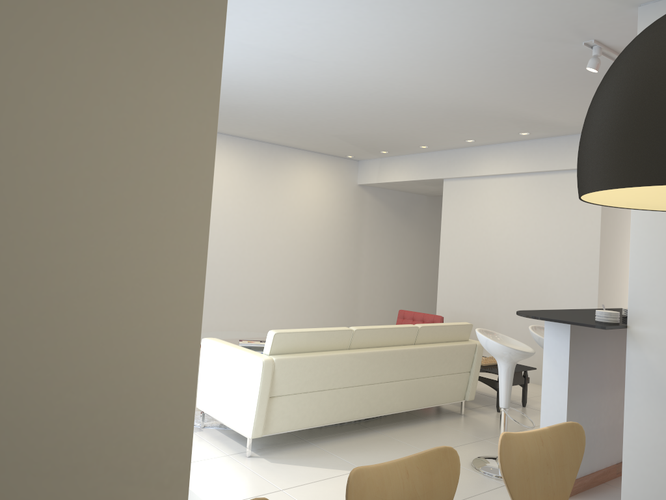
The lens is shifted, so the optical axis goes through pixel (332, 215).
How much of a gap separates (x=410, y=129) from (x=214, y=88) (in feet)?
18.5

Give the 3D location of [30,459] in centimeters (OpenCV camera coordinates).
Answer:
(-94, 76, 178)

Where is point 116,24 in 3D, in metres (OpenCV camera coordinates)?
(-0.73, -0.65, 1.96)

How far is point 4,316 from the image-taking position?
5.72ft

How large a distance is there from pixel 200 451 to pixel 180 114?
3045 mm

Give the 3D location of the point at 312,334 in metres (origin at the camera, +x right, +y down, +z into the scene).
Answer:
(-0.16, 0.91, 4.44)

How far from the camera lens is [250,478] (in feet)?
12.6

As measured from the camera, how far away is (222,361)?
4543mm

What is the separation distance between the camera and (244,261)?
892cm

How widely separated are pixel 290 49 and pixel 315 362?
8.38 feet

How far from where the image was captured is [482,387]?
7061mm

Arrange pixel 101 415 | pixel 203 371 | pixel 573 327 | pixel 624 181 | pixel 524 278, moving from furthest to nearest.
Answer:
pixel 524 278 → pixel 203 371 → pixel 573 327 → pixel 101 415 → pixel 624 181

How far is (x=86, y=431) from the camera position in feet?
6.19

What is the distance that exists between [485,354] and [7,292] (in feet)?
23.8

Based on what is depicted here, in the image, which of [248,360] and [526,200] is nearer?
[248,360]

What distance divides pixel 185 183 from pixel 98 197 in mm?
313

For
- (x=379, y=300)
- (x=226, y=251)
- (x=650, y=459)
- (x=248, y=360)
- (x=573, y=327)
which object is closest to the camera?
(x=650, y=459)

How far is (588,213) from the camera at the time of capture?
709cm

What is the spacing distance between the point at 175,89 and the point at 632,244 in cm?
284

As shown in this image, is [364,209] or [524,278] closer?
[524,278]

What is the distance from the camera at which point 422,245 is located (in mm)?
11457

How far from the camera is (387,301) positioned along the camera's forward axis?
10.8 meters

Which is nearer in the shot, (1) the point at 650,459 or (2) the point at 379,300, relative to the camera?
(1) the point at 650,459
